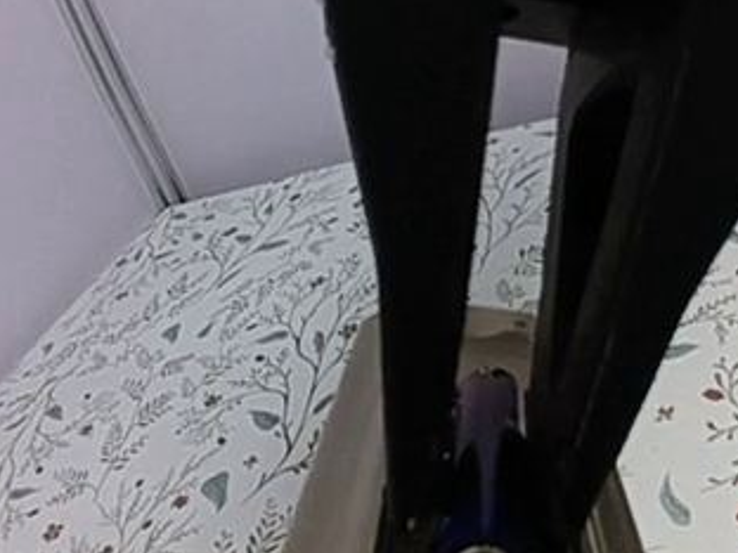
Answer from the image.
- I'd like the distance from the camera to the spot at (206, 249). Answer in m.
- I'd say 0.789 m.
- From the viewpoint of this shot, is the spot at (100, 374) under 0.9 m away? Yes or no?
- yes
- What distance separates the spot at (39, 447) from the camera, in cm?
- I'd say 58.4 cm.
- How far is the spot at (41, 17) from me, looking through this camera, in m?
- Approximately 0.849 m.
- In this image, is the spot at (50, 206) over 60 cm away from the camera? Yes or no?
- yes
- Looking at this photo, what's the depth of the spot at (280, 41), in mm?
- Roughly 848 mm.
